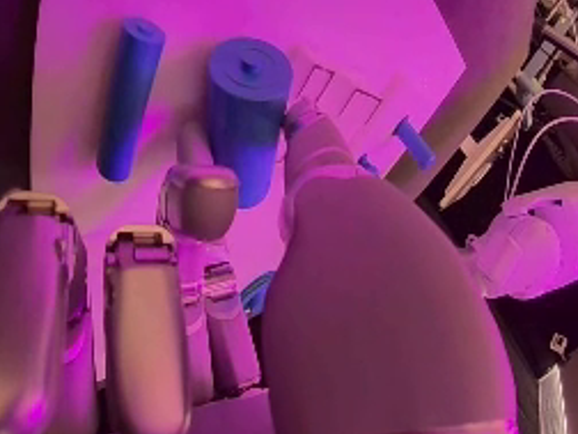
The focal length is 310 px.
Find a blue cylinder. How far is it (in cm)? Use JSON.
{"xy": [138, 44], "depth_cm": 8.3}
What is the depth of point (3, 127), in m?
0.085
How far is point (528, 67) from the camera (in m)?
0.956
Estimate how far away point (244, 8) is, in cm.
11.1
